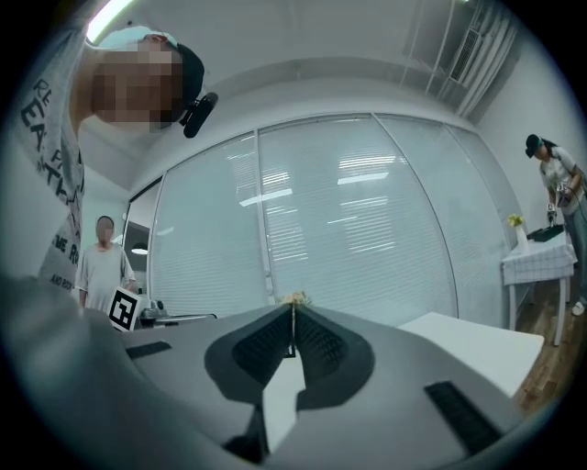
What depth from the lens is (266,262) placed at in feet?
2.36

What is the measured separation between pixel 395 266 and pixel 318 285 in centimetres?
42.8

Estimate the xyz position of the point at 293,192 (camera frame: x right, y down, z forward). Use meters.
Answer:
(-0.015, -0.261, 0.824)

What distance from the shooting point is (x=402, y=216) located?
69.5 cm

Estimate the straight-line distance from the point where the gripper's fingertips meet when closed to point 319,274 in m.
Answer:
0.61

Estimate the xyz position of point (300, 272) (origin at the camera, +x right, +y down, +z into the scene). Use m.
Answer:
(0.025, 0.192, 0.699)

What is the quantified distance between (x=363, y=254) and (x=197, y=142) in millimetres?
1848

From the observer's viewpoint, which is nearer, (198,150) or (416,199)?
(416,199)

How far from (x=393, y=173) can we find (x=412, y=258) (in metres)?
0.56

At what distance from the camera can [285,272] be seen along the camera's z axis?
70.8 cm

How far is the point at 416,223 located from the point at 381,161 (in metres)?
0.48

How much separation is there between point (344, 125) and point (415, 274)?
1.22 m

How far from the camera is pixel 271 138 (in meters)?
0.99

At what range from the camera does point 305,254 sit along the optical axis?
2.358 feet

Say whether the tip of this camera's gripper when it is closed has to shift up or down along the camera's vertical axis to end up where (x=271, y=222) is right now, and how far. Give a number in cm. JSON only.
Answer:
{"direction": "up", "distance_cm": 12.5}

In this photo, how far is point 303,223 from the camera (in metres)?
0.76

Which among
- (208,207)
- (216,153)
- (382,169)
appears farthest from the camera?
(216,153)

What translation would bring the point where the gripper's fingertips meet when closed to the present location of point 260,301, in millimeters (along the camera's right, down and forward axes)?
(-181, 301, 575)

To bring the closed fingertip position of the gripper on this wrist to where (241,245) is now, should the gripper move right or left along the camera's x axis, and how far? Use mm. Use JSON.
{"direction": "left", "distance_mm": 306}

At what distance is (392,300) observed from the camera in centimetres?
59.4

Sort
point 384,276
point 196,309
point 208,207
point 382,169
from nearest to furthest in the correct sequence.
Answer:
point 384,276
point 196,309
point 382,169
point 208,207

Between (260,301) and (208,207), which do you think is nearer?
(260,301)

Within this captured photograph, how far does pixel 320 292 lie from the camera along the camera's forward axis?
0.66 m

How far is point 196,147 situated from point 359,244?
5.683ft

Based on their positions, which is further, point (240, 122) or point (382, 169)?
point (240, 122)

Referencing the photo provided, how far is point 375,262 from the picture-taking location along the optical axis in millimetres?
658

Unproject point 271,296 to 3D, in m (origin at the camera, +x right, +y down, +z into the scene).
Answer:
(-0.125, 0.313, 0.671)
